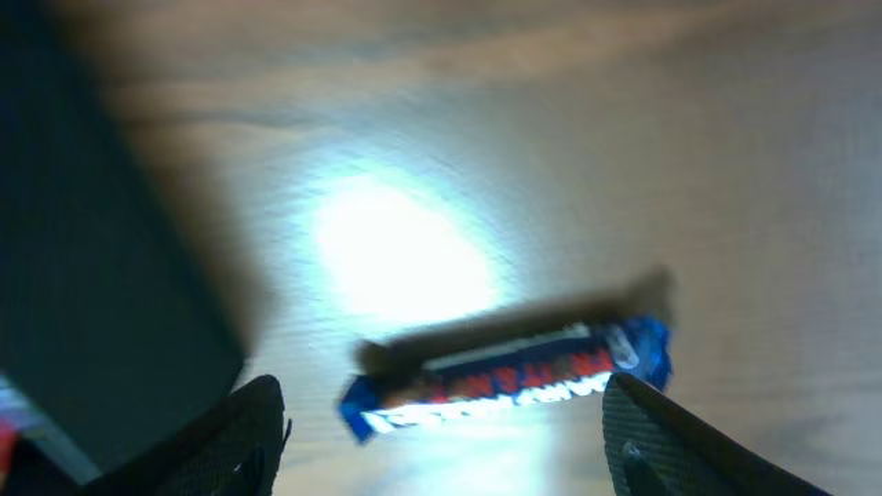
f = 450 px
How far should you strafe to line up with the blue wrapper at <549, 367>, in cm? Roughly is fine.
4 to the right
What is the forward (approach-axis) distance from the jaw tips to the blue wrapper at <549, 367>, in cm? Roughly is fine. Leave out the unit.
7
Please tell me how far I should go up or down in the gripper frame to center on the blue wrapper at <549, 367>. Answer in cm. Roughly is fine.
5 down
